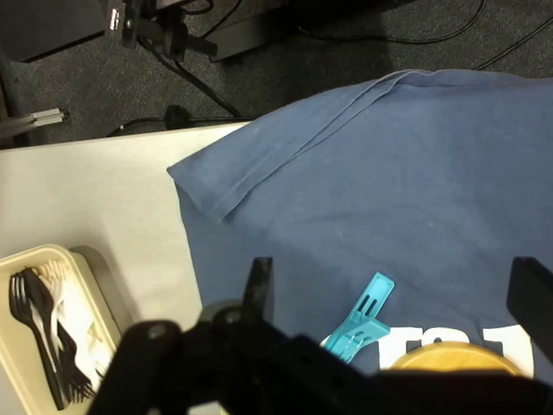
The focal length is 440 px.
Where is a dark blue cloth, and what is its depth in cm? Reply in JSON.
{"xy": [423, 175], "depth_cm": 41.8}
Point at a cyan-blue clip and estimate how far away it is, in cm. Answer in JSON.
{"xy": [360, 330], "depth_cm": 44.0}
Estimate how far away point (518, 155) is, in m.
0.40
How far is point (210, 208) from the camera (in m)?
0.44
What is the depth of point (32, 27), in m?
0.45
